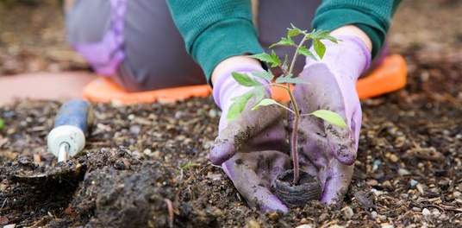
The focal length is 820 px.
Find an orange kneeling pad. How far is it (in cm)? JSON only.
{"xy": [364, 85], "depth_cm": 117.6}
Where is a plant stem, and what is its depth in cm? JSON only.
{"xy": [296, 118], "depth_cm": 74.7}
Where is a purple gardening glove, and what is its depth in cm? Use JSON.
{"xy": [338, 98], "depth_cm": 81.2}
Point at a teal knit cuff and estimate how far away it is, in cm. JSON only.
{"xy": [225, 43], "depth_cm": 90.8}
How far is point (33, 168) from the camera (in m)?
0.810
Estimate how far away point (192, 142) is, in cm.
98.5
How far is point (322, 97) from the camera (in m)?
0.825
